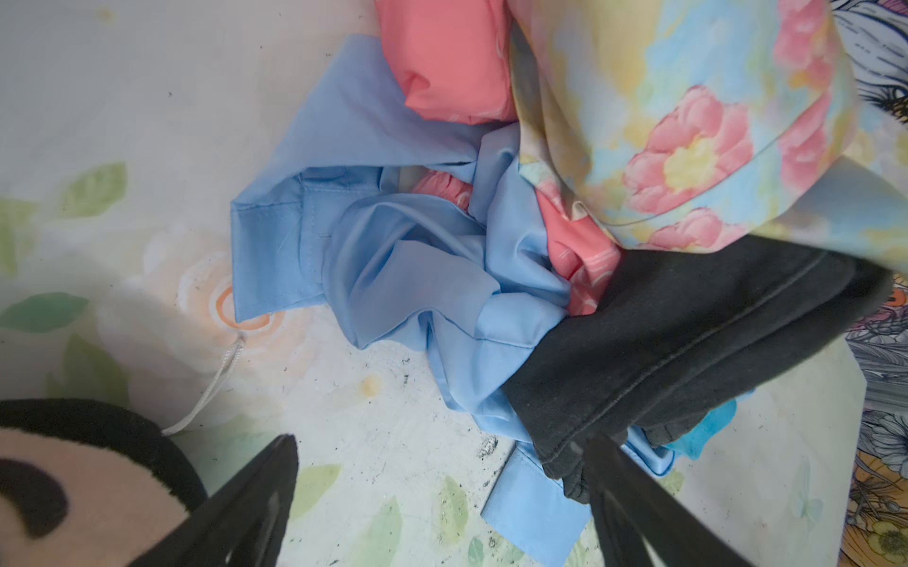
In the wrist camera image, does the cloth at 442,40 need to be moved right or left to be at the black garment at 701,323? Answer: right
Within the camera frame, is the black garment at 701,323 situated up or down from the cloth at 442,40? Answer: down
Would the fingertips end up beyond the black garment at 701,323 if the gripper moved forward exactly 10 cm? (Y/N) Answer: Y
